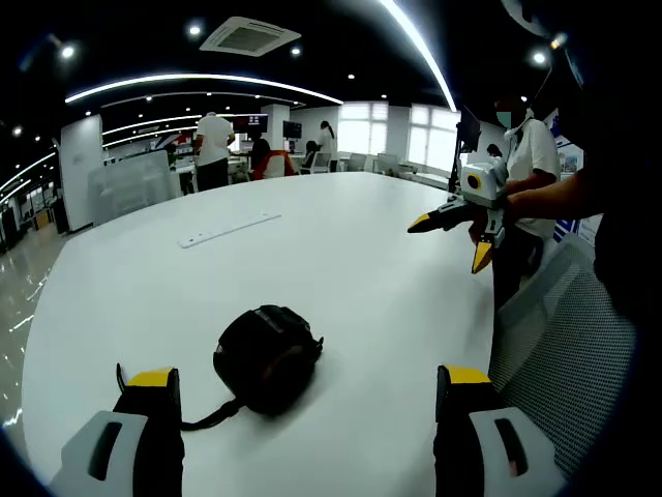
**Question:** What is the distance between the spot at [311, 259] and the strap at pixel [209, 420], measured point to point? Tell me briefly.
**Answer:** Around 313 mm, point to point.

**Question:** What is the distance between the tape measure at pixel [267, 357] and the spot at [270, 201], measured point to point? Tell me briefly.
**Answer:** Around 695 mm, point to point.

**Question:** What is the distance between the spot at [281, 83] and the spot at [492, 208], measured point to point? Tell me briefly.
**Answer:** Around 5517 mm, point to point.

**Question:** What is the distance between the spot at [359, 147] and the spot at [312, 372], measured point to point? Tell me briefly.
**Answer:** Around 6566 mm, point to point.

